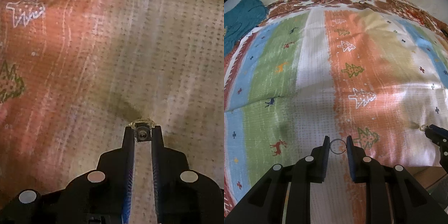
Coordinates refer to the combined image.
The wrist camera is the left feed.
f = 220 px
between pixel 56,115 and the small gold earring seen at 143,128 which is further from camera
pixel 56,115
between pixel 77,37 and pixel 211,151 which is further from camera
pixel 77,37
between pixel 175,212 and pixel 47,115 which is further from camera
pixel 47,115
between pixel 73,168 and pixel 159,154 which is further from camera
pixel 73,168
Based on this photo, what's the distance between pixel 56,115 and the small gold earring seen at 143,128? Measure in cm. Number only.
6.3
